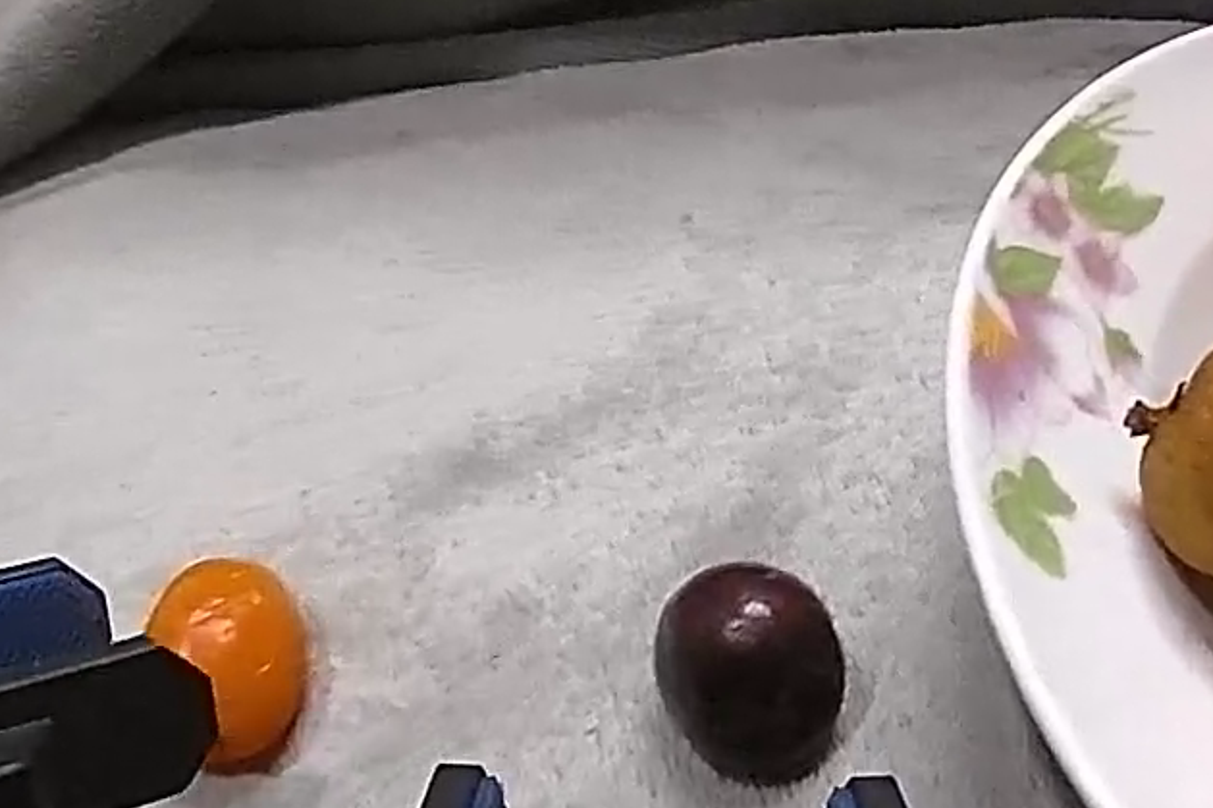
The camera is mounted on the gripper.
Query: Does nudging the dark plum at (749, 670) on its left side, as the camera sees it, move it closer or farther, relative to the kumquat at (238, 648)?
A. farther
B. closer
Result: A
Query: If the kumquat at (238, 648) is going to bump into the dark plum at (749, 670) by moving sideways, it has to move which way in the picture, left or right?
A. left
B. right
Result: B
